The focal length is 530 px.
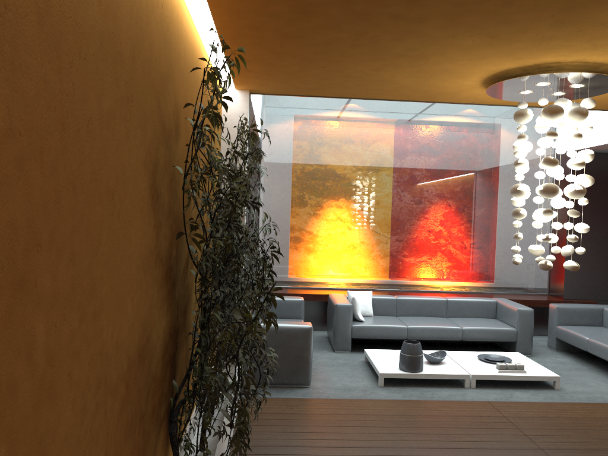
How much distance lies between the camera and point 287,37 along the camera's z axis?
3.47 meters

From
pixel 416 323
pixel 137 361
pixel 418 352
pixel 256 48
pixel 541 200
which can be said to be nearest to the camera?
pixel 137 361

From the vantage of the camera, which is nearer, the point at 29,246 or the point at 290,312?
the point at 29,246

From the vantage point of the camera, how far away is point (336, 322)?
7.04 m

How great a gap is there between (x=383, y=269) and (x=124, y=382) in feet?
23.5

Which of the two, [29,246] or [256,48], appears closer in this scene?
[29,246]

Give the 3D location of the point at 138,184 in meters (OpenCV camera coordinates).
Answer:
(-0.65, -0.17, 2.07)

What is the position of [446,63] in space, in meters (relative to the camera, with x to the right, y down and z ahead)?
(1.07, -1.22, 3.93)

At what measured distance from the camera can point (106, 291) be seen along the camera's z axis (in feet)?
5.63

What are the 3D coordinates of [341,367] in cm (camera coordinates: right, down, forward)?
(45, 169, 637)

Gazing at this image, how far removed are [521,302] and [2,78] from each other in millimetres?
8527

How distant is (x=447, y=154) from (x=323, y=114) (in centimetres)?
219

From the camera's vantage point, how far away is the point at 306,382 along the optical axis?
18.3 feet

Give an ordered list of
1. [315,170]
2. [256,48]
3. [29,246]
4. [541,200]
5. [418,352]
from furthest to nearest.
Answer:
[315,170] > [418,352] > [541,200] > [256,48] > [29,246]

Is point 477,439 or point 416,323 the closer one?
point 477,439

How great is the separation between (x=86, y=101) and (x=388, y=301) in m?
6.68

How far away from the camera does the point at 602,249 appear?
8.53 meters

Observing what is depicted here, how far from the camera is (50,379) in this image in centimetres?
130

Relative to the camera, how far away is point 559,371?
21.4ft

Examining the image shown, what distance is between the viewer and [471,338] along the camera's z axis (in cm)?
713

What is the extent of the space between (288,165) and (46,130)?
24.7 ft

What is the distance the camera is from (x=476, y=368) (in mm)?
6009

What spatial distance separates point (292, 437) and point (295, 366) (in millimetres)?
1262
